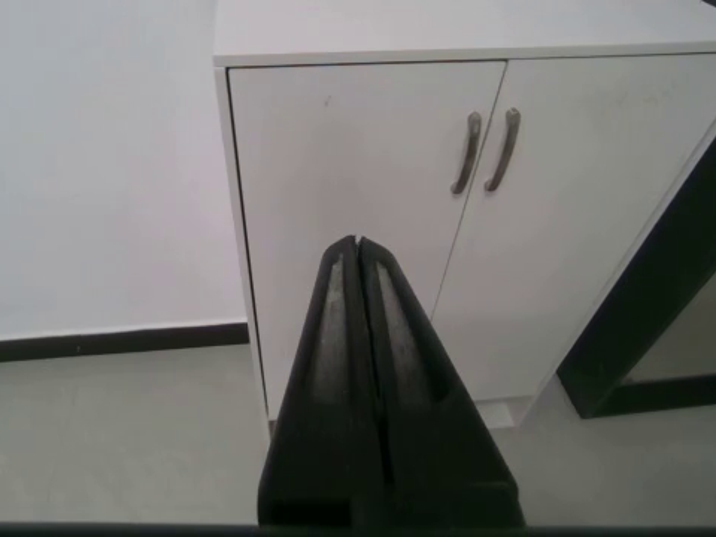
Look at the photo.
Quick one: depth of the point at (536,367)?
94.9 cm
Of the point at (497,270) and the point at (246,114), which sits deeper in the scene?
the point at (497,270)
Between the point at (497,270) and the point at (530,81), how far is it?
28.3 cm
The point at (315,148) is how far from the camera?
49.5 cm
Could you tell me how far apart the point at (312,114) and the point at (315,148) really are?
3.8 cm
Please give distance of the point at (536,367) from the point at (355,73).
70.4 cm
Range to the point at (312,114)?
46.6 cm
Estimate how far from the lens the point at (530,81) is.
49.9 cm
